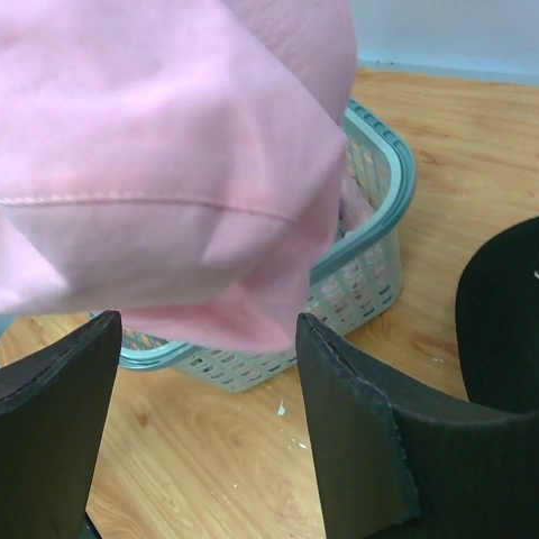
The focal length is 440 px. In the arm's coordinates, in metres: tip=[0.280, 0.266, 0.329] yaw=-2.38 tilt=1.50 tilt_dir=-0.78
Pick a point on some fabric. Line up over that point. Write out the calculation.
Fabric: pixel (135, 157)
Where the gripper would land: (373, 480)
Offset right in the picture ≈ 0.003 m
Offset up in the picture ≈ 0.028 m
Picture right, in the arm's axes = (cos(yaw), sin(yaw)) = (cos(-2.38), sin(-2.38)) = (-0.724, -0.690)
Picture up, in the arm's axes = (-sin(yaw), cos(yaw)) = (0.690, -0.724)
Move = offset right · picture right + offset up · picture up = 0.003 · (-0.724, -0.690) + 0.028 · (0.690, -0.724) = (0.017, -0.022) m
New position = tip + move = (0.280, 0.266) + (0.017, -0.022) = (0.297, 0.244) m
Distance to move = √(0.017² + (-0.022)²) = 0.028 m
Already lined up (within 0.02 m)? 0.028 ≥ 0.02, so no
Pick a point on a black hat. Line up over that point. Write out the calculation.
Black hat: pixel (522, 297)
Where the gripper would land: (373, 480)
Offset right in the picture ≈ 0.128 m
Offset up in the picture ≈ 0.063 m
Picture right, in the arm's axes = (cos(yaw), sin(yaw)) = (cos(-2.38), sin(-2.38)) = (-0.724, -0.690)
Picture up, in the arm's axes = (-sin(yaw), cos(yaw)) = (0.690, -0.724)
Move = offset right · picture right + offset up · picture up = 0.128 · (-0.724, -0.690) + 0.063 · (0.690, -0.724) = (-0.049, -0.134) m
New position = tip + move = (0.280, 0.266) + (-0.049, -0.134) = (0.231, 0.132) m
Distance to move = √((-0.049)² + (-0.134)²) = 0.143 m
Already lined up (within 0.02 m)? 0.143 ≥ 0.02, so no
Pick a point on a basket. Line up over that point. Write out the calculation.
Basket: pixel (357, 280)
Where the gripper would land: (373, 480)
Offset right in the picture ≈ 0.032 m, after correcting for the viewing angle (in raw pixels, the point is left of the landing spot)
Offset up in the picture ≈ 0.135 m
Picture right, in the arm's axes = (cos(yaw), sin(yaw)) = (cos(-2.38), sin(-2.38)) = (-0.724, -0.690)
Picture up, in the arm's axes = (-sin(yaw), cos(yaw)) = (0.690, -0.724)
Move = offset right · picture right + offset up · picture up = 0.032 · (-0.724, -0.690) + 0.135 · (0.690, -0.724) = (0.070, -0.120) m
New position = tip + move = (0.280, 0.266) + (0.070, -0.120) = (0.350, 0.146) m
Distance to move = √(0.070² + (-0.120)²) = 0.139 m
Already lined up (within 0.02 m)? 0.139 ≥ 0.02, so no
